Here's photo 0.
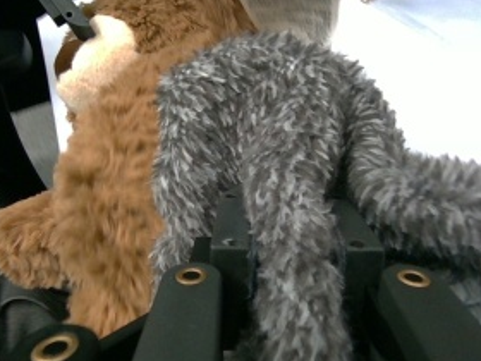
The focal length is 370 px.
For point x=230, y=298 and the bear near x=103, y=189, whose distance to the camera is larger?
bear near x=103, y=189
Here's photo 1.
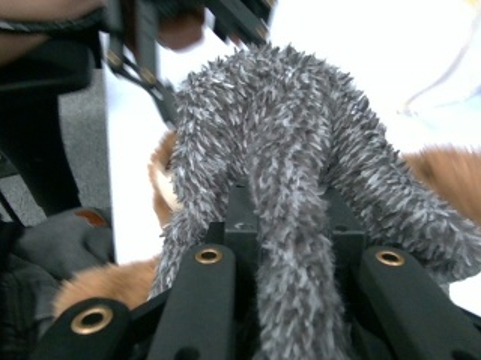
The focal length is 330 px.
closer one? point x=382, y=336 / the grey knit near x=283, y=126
point x=382, y=336
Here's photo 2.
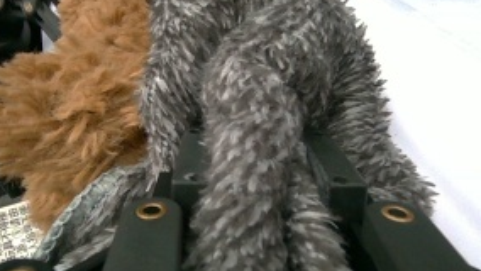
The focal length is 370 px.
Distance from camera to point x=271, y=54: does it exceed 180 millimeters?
nope
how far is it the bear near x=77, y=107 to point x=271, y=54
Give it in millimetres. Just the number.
74
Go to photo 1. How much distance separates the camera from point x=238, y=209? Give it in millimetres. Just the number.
87
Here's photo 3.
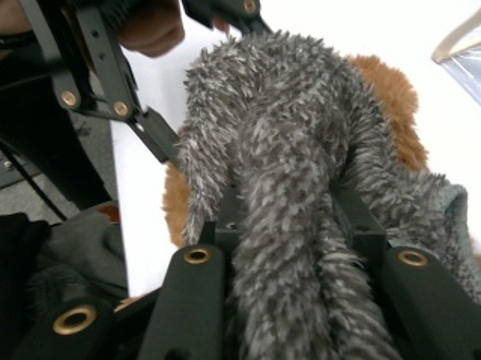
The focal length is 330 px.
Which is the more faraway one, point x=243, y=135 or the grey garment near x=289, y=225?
point x=243, y=135
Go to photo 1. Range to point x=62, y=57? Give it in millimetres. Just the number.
378
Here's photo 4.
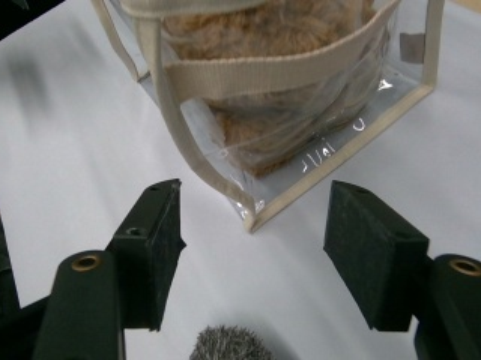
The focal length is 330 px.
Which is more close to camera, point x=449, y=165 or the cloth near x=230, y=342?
cloth near x=230, y=342
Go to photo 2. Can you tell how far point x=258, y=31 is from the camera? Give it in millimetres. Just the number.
93
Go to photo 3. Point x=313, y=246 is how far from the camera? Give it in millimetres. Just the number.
75
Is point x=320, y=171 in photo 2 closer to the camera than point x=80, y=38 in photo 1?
yep
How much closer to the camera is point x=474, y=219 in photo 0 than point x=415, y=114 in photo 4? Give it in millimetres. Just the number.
194
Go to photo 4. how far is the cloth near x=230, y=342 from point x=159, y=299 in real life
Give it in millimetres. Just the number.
141
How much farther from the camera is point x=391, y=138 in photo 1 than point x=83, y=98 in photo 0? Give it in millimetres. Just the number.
115
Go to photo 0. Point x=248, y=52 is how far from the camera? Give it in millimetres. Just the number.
125
